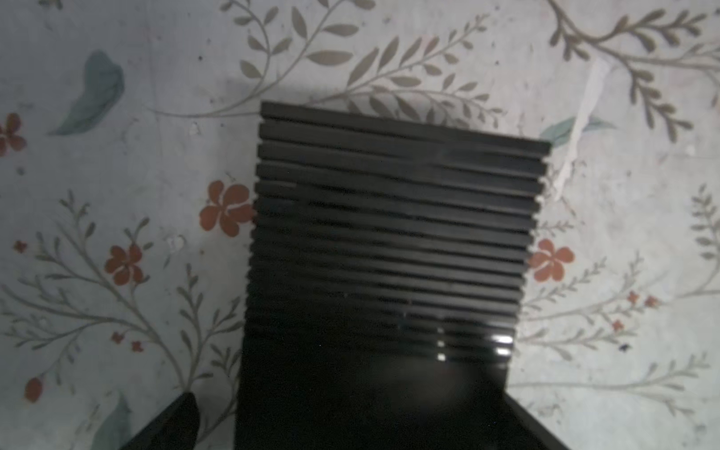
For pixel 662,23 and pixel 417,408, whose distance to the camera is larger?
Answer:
pixel 662,23
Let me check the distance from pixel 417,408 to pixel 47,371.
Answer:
4.6 inches
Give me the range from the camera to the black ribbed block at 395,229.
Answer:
2.8 inches
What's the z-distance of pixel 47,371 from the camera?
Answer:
3.5 inches
